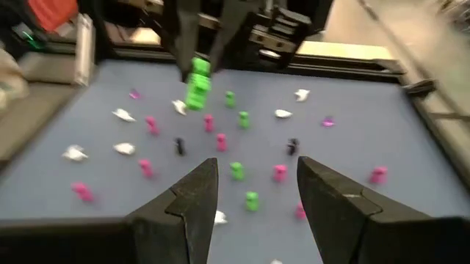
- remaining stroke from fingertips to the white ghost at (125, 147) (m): 0.273
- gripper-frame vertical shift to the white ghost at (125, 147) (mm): 112 down
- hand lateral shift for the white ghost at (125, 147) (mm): 195 left
